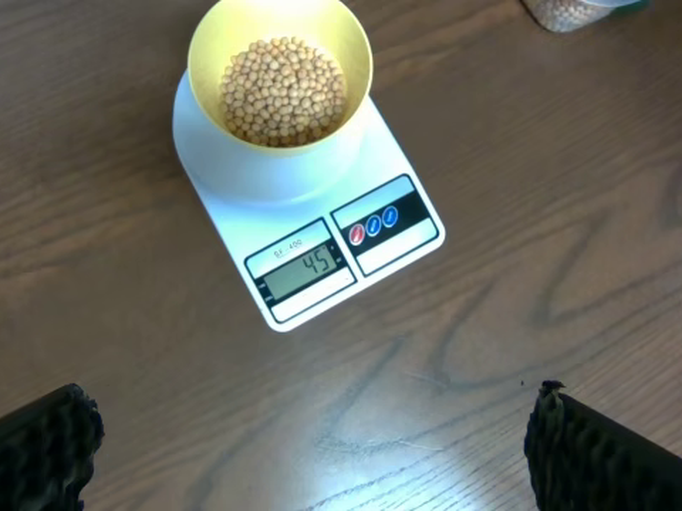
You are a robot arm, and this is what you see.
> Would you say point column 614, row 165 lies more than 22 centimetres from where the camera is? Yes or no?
yes
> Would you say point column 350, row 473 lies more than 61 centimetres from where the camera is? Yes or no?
no
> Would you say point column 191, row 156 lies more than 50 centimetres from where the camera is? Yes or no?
no
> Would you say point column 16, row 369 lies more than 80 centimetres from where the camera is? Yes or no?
no
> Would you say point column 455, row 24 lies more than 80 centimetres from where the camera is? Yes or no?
no
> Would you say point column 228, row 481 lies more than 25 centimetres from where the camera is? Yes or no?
yes
